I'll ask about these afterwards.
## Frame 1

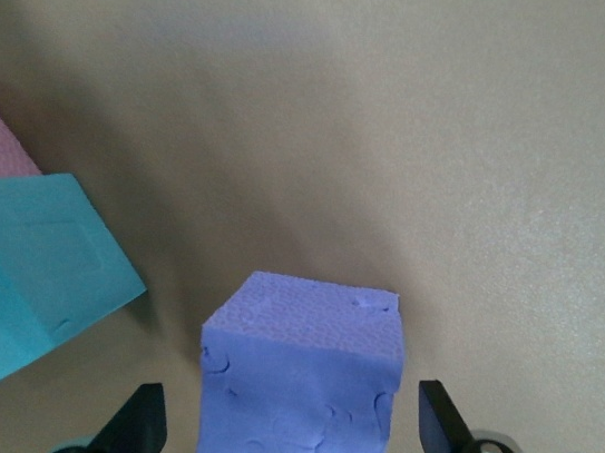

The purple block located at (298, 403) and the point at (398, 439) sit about 85 mm from each other.
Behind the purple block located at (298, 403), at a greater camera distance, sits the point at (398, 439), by 60 mm.
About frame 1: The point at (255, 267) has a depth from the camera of 183 mm.
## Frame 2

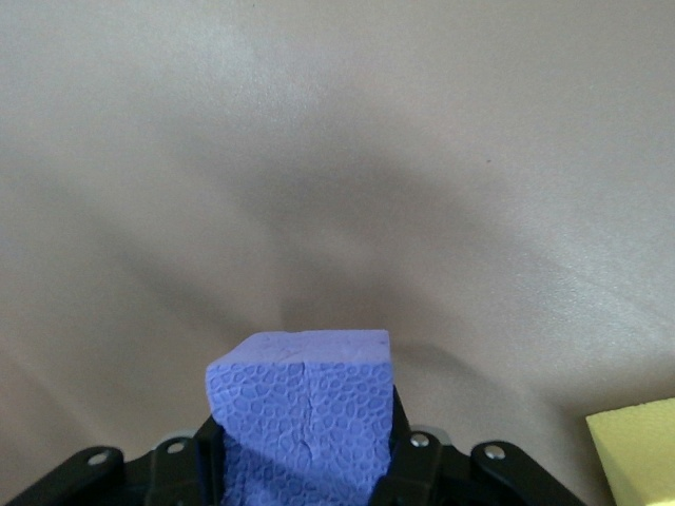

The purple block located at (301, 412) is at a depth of 117 mm.
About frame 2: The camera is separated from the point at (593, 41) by 178 mm.
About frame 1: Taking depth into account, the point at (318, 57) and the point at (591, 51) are 99 mm apart.
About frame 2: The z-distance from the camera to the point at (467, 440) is 203 mm.
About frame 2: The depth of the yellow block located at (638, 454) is 154 mm.
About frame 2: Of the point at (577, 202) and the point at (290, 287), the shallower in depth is the point at (577, 202).
